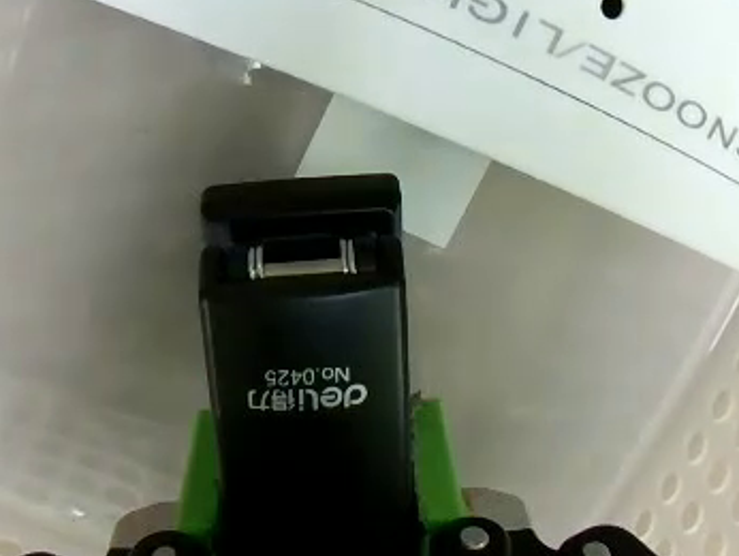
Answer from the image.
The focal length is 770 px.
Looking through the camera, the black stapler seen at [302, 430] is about eleven centimetres away.
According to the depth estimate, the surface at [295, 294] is eleven centimetres from the camera.
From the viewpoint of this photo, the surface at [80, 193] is fifteen centimetres away.
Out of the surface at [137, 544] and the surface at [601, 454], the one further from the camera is the surface at [601, 454].
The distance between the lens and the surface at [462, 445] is eighteen centimetres.
